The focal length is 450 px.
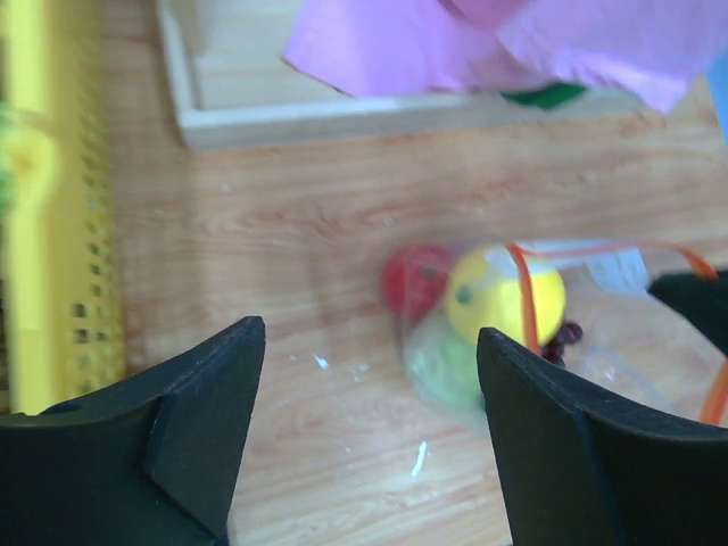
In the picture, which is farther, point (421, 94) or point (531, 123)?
point (531, 123)

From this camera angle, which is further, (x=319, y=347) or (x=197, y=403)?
(x=319, y=347)

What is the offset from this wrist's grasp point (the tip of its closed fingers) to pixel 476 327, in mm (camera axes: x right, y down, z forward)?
(71, 15, 147)

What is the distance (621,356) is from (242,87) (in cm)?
51.6

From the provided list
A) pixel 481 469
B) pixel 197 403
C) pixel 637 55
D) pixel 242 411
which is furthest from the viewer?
pixel 481 469

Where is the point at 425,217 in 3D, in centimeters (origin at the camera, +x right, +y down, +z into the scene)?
(5.9, -6.4, 47.9)

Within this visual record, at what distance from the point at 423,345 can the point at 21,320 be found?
25.5 centimetres

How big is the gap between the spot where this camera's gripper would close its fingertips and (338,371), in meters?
0.29

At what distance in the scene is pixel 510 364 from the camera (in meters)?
0.11

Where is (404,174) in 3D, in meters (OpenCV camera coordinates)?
(0.036, -0.110, 0.480)

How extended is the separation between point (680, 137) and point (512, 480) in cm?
66.7

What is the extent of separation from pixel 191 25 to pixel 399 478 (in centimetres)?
46.1

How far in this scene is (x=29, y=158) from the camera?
170 millimetres

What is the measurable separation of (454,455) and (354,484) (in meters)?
0.11

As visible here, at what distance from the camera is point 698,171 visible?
0.60 metres

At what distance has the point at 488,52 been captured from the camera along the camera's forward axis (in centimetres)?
38.9

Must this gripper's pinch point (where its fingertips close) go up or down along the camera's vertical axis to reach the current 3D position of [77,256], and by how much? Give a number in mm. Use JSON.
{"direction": "up", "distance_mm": 30}

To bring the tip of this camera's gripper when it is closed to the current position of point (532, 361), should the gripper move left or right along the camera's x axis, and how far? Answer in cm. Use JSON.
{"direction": "right", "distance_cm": 4.1}

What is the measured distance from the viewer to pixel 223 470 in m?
0.11

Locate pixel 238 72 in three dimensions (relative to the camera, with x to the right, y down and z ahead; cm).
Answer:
(-13.3, -20.5, 44.2)

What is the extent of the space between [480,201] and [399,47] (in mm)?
193

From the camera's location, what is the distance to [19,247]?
16.6 cm

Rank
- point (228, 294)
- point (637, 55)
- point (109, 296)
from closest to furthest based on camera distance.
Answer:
1. point (637, 55)
2. point (109, 296)
3. point (228, 294)

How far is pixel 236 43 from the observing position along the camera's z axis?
44.5 cm

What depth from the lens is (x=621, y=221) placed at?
1.802 ft

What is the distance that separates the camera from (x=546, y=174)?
1.736 ft

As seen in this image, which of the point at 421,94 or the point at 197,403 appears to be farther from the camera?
the point at 421,94
